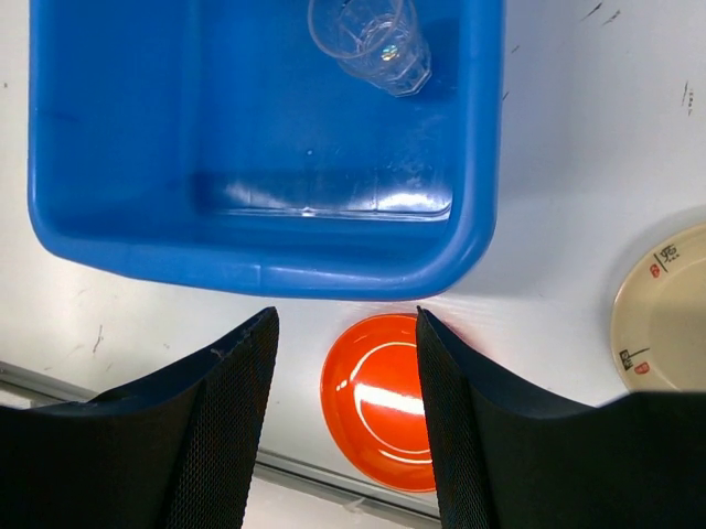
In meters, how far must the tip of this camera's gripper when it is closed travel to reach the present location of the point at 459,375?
0.067

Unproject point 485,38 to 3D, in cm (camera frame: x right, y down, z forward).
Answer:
(5.8, -10.6, 20.3)

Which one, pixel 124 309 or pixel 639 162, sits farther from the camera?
pixel 124 309

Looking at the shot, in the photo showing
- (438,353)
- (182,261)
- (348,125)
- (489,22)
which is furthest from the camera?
(348,125)

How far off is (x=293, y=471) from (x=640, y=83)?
44.3cm

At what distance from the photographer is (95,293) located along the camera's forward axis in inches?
21.68

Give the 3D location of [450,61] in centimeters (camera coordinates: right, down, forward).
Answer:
(7.1, -16.1, 34.6)

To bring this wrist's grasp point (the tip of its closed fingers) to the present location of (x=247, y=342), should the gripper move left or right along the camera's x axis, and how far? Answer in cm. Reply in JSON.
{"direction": "left", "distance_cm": 2.4}

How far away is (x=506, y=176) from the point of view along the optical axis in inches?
13.16

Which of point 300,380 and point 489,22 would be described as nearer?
point 489,22

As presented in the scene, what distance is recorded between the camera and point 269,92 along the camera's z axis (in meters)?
0.421

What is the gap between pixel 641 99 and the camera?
11.60 inches

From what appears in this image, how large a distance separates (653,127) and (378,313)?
0.813 ft

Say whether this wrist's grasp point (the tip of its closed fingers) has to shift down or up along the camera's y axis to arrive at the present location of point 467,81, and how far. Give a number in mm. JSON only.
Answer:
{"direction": "up", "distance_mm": 106}

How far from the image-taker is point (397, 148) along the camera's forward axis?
1.207ft

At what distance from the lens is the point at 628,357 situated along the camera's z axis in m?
0.295

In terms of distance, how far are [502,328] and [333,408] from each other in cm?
16.6

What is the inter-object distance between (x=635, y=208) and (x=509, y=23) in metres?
0.169

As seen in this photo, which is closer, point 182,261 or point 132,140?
point 182,261

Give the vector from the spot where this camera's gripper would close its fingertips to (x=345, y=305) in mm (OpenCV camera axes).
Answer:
(-10, 22, 248)

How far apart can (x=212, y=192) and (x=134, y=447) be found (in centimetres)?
42.8

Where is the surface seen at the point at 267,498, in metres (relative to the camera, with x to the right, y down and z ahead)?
(-0.097, 0.242, 0.438)

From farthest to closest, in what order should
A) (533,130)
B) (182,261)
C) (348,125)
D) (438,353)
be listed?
(348,125), (533,130), (182,261), (438,353)

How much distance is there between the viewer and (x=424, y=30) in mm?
354

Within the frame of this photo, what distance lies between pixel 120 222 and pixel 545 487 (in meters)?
0.433

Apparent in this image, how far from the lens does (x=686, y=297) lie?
0.282 metres

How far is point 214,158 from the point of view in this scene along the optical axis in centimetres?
45.2
